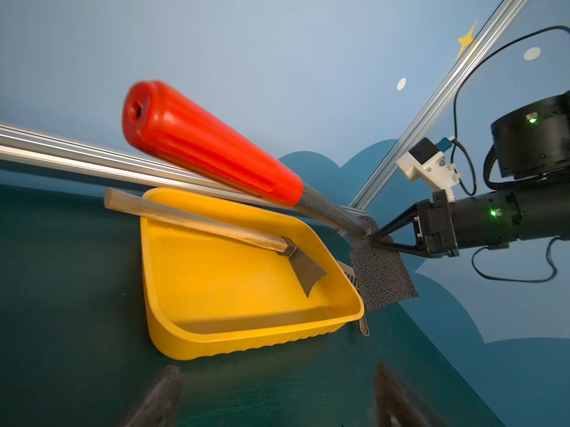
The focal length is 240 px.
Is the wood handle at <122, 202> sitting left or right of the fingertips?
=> Left
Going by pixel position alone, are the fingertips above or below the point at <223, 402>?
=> Above
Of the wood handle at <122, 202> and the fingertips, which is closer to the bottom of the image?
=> The fingertips
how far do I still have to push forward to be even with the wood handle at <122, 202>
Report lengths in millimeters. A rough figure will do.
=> 193 mm
